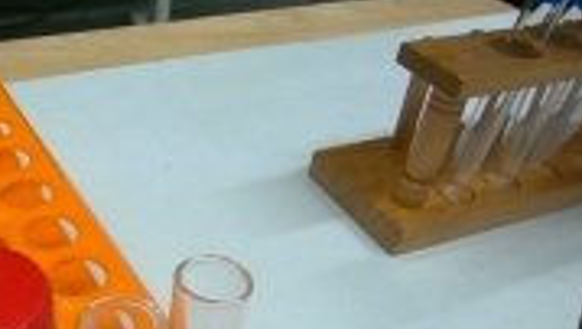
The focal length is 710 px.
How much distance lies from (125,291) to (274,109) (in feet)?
0.76

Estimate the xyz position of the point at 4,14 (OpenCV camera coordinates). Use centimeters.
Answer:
(-81.5, -43.1, 195.4)

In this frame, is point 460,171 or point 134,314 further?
point 460,171

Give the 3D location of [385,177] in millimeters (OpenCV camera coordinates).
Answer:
(43, 7, 348)

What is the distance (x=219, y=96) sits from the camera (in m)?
0.42

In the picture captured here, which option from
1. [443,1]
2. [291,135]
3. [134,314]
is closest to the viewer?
[134,314]

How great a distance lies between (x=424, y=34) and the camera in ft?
1.84

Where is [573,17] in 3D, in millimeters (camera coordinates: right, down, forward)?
(116, -60, 330)

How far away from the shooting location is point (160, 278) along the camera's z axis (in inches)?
10.99

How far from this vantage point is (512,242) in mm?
350

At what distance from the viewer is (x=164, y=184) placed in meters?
0.34

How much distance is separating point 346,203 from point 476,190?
0.204ft

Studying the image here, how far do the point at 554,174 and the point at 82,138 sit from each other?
239 millimetres

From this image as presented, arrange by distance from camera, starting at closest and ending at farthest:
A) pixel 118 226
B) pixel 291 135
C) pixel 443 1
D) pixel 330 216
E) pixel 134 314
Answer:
pixel 134 314 < pixel 118 226 < pixel 330 216 < pixel 291 135 < pixel 443 1

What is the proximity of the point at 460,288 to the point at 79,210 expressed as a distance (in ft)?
0.55

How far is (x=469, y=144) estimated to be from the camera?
335mm

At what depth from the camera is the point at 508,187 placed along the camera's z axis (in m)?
0.37

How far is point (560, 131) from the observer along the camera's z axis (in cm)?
37.0

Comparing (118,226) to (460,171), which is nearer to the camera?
(118,226)

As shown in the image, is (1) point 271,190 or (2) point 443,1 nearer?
(1) point 271,190

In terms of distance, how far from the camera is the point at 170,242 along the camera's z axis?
0.981 feet

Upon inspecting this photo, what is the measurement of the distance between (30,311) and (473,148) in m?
0.27

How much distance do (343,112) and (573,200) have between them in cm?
13.0
